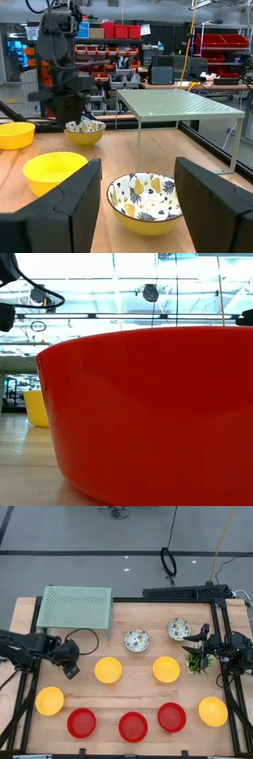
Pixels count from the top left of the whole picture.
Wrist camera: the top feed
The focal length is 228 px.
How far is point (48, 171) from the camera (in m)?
0.477
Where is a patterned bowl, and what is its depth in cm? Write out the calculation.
Pixel: (145, 200)
Endpoints: (136, 173), (152, 235)
Apparent size = √((152 - 136)² + (235 - 173)²) = 64 px
True size ≈ 9.9 cm
Distance from the camera = focal length × true size / apparent size = 228 × 9.9 / 64 = 35.3 cm
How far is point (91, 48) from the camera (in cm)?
221.0
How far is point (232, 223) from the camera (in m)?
0.061
